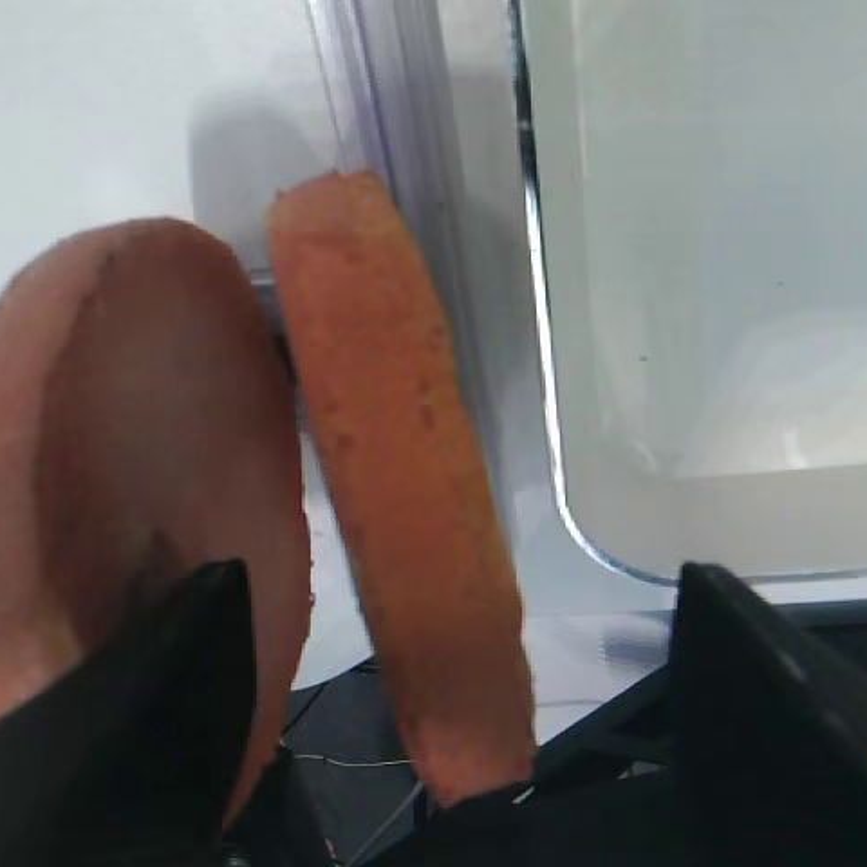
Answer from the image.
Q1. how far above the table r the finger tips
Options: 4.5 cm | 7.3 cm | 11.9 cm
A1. 7.3 cm

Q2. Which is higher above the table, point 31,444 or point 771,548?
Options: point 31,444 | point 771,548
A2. point 31,444

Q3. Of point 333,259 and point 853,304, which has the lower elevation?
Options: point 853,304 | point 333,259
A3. point 853,304

